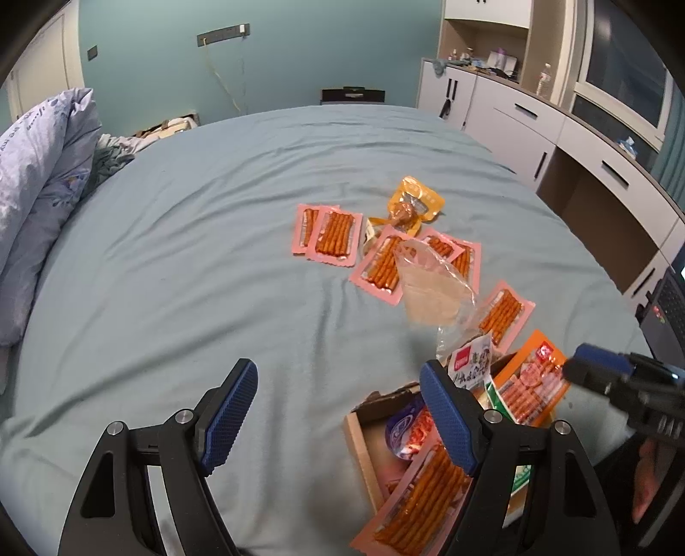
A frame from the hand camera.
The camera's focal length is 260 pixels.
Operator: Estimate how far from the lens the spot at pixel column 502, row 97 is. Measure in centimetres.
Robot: ~88.9cm.
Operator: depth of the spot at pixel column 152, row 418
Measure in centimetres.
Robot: ~20.5cm.
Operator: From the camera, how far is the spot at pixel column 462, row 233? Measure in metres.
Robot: ~0.392m.
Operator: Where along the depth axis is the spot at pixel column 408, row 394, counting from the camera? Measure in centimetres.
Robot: ~17.5cm.
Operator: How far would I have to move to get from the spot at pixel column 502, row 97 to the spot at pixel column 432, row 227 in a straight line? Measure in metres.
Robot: ~1.241m.
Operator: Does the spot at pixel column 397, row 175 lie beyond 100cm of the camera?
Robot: No.
